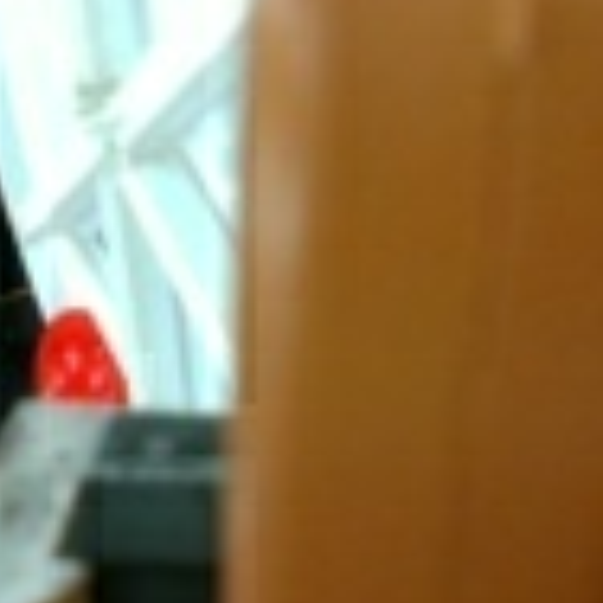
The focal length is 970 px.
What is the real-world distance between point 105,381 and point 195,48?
139 mm

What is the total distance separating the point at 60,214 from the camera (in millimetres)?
236

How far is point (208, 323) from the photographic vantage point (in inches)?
6.27

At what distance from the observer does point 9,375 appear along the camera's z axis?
666mm

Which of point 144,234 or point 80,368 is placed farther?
point 80,368

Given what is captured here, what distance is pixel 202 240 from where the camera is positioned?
16.6cm

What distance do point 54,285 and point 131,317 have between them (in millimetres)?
106

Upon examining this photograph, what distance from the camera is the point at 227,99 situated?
0.552ft

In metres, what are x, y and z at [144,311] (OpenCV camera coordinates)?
(-0.032, 0.002, 0.196)

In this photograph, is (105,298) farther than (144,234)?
Yes

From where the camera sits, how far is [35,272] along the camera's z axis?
0.987ft

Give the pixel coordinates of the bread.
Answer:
(458, 330)

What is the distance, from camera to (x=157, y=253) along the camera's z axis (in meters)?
0.191

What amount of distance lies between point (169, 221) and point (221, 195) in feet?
0.035

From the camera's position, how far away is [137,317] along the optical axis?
0.197 meters

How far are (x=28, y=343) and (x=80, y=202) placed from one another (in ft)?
1.520

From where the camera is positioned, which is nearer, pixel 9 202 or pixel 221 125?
pixel 221 125

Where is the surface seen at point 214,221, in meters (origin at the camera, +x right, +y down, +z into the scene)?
(-0.015, -0.014, 0.169)
